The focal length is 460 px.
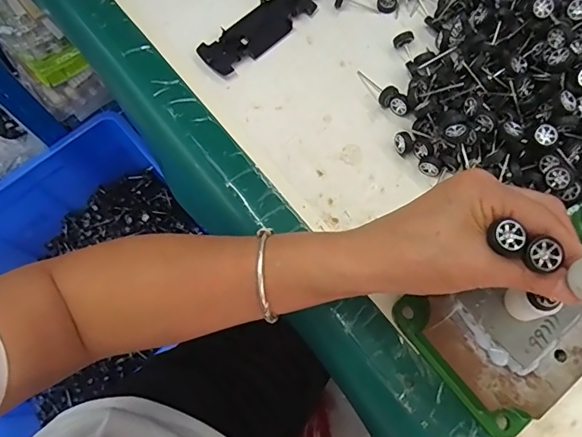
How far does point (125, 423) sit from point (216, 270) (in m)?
0.229

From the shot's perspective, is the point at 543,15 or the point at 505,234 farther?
the point at 543,15

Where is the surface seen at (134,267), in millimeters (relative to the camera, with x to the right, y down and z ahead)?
(-99, 31, 296)

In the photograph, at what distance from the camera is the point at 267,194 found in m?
0.394

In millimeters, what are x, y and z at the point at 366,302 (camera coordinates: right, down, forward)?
(59, 65, 362)

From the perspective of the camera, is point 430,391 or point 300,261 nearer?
point 300,261

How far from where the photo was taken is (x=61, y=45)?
2.566 feet

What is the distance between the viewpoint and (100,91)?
927 mm

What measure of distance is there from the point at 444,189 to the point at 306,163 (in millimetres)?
166

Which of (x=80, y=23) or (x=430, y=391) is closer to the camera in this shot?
(x=430, y=391)

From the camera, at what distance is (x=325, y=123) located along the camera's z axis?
16.42 inches

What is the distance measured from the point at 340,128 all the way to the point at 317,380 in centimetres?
33.3

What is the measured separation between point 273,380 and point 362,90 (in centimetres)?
36.0

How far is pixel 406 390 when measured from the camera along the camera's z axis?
341 mm

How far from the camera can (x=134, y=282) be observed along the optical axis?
0.294 metres

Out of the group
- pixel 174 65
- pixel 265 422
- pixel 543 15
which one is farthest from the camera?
pixel 265 422

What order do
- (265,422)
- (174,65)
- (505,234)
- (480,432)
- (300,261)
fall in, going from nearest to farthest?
(505,234)
(300,261)
(480,432)
(174,65)
(265,422)

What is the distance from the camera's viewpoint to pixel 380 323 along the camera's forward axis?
35.7 centimetres

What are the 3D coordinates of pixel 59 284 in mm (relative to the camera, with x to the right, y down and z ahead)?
(-144, 41, 293)

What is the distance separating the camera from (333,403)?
1044mm

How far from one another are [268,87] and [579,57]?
26.1cm

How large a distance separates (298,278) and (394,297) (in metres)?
0.122

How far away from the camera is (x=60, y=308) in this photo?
0.292 m
